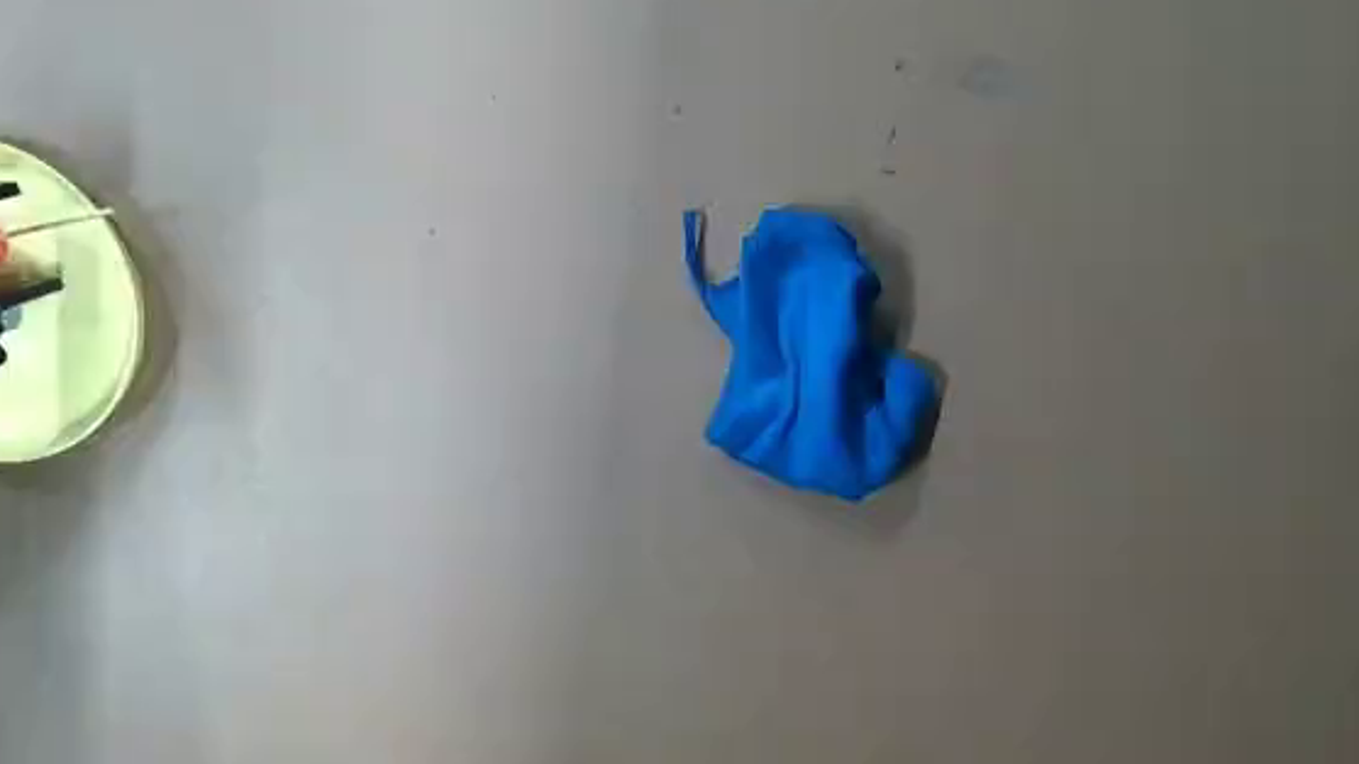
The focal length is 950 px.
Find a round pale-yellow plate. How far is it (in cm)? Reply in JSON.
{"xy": [74, 347], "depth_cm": 54.0}
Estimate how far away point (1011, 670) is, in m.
0.576
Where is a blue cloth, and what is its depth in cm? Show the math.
Location: (823, 408)
Edges: (796, 210), (832, 493)
Apparent size = sqrt((832 - 796)**2 + (493 - 210)**2) = 285 px
Real size ~ 15.4 cm
Depth = focal length * real size / apparent size = 950 * 15.4 / 285 = 51.3 cm
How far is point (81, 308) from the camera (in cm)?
53.5
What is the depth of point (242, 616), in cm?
58.3
